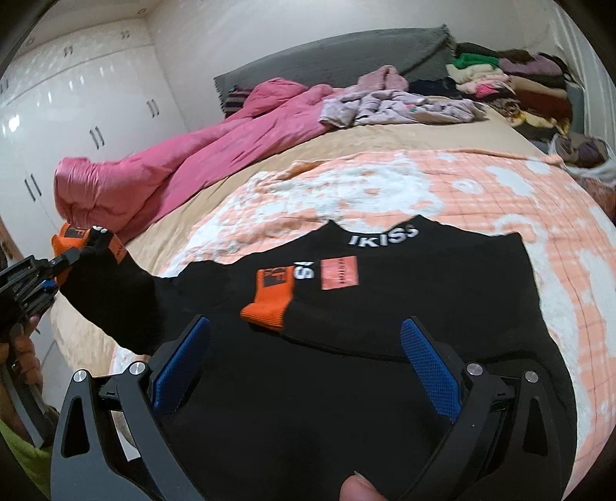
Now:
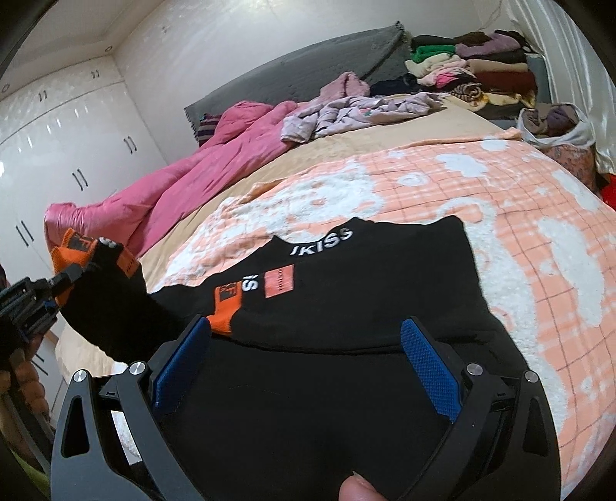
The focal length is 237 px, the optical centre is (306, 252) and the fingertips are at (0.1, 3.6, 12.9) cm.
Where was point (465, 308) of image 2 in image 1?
[525, 325]
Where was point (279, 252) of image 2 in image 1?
[335, 239]
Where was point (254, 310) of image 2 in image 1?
[308, 303]
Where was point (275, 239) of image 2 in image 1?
[331, 224]
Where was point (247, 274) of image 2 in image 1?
[299, 259]
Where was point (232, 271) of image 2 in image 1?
[277, 253]
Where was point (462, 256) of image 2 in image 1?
[524, 274]
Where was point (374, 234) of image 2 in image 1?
[440, 236]
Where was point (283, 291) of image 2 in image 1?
[345, 284]
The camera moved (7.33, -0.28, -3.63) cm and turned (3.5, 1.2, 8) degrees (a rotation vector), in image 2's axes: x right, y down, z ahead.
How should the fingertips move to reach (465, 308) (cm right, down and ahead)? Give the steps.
Same point in image 1: (525, 325)
Lens distortion: too large to triangulate
Depth by eye ≈ 18.1 cm
Right of the camera ≈ 15.0 cm
Down from the camera ≈ 5.2 cm
From the fingertips = (right, down, depth) - fingertips = (15.0, 5.2, 18.1) - (0.1, 3.6, 12.9) = (14.9, 1.6, 5.2) cm
If I closed now, would that point be between the fingertips? no
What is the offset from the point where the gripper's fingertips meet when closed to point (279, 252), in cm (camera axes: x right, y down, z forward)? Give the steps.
Same point in image 1: (335, 239)
Lens distortion: small
Without the rotation = (335, 239) rotated by (-3.5, -1.2, -8) degrees = (329, 250)
Shift in x = 329 - 279 = 50 px
Pixels from centre = 329 - 306 = 23 px
Depth = (focal length * move right - pixels from centre * move ahead) / shift = (237 * 7.33 - 23 * (-3.63)) / 50 = (1737.21 - (-83.49)) / 50 = 1820.7 / 50 = 36.4 cm
Right of the camera = (x - centre x) * depth / focal length = (279 - 306) * 36.4 / 237 = -4.1 cm
Down from the camera = (y - centre y) * depth / focal length = (252 - 252) * 36.4 / 237 = 0.0 cm
From the fingertips = (right, down, depth) - fingertips = (-4.1, 0.0, 36.4) - (0.1, 3.6, 12.9) = (-4.2, -3.6, 23.5) cm
If I closed now, would that point be between the fingertips? no
